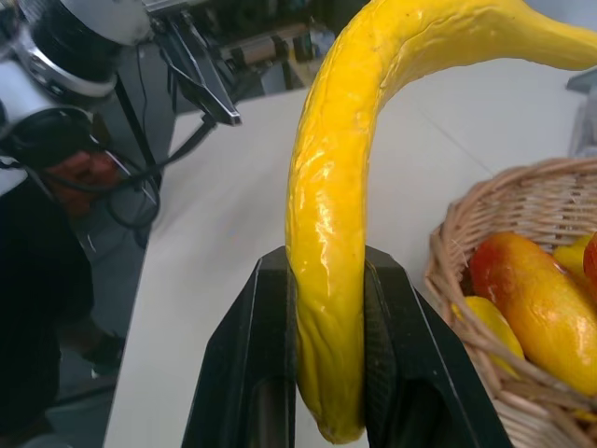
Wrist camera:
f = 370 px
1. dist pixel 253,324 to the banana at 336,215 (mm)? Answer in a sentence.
A string stretched from pixel 253,324 to the banana at 336,215 would measure 26 mm.
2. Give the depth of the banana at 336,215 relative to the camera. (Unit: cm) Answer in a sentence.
The banana at 336,215 sits 7.3 cm from the camera.
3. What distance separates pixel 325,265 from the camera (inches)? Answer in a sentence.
In camera coordinates, pixel 325,265 has a depth of 2.7 in.
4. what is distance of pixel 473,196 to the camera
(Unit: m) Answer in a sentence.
Relative to the camera, pixel 473,196 sits at a depth of 0.234 m.
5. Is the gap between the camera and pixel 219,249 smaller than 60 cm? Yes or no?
yes
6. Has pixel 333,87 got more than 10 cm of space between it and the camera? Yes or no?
no
